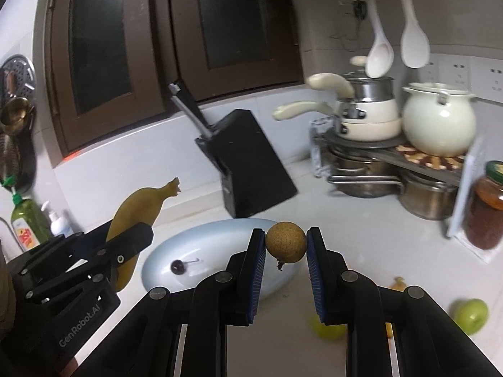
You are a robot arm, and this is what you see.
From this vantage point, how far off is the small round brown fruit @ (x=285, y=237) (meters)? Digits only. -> 0.110
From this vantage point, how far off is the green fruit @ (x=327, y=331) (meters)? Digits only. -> 0.205
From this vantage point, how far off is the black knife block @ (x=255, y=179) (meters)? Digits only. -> 0.471
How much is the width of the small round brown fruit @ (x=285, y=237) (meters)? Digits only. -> 0.021
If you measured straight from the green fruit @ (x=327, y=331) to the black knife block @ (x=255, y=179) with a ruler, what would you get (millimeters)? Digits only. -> 335
